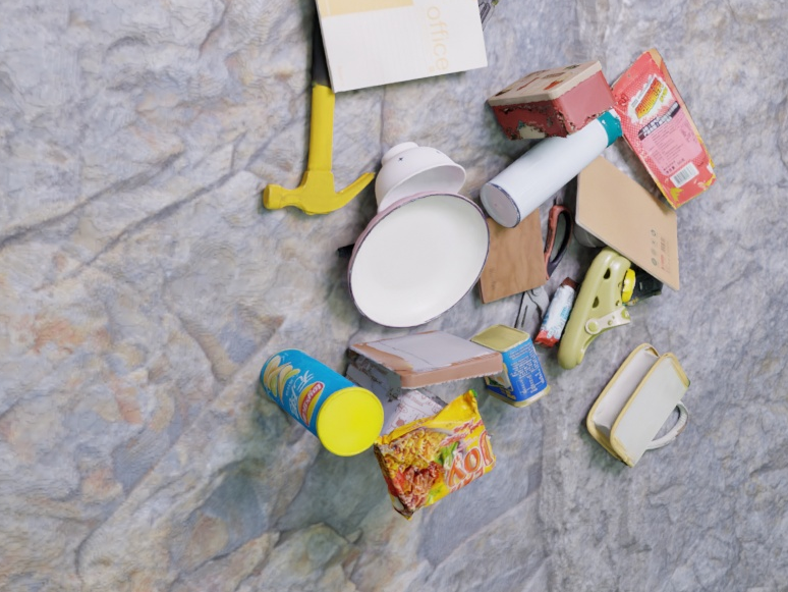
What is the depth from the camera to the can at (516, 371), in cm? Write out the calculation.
Opposite edges: (496, 324), (523, 406)
Physical span across the line of sight: about 11.3 cm
Span in the image = sqrt((523 - 496)^2 + (406 - 324)^2) = 86 px
Focal length: about 930 px
Depth = focal length * physical span / span in the image = 930 * 11.3 / 86 = 122.2 cm
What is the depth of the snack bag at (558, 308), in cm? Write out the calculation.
Opposite edges: (571, 279), (544, 347)
Physical span across the line of sight: about 10.1 cm
Span in the image = sqrt((571 - 544)^2 + (347 - 279)^2) = 73 px
Depth = focal length * physical span / span in the image = 930 * 10.1 / 73 = 128.7 cm
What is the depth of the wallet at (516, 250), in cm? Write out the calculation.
Opposite edges: (487, 218), (487, 303)
Physical span across the line of sight: about 11.3 cm
Span in the image = 303 - 218 = 85 px
Depth = focal length * physical span / span in the image = 930 * 11.3 / 85 = 123.6 cm
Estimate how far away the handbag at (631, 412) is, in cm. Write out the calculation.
Opposite edges: (676, 357), (607, 451)
Physical span across the line of sight: about 17.4 cm
Span in the image = sqrt((676 - 607)^2 + (451 - 357)^2) = 117 px
Depth = focal length * physical span / span in the image = 930 * 17.4 / 117 = 138.3 cm
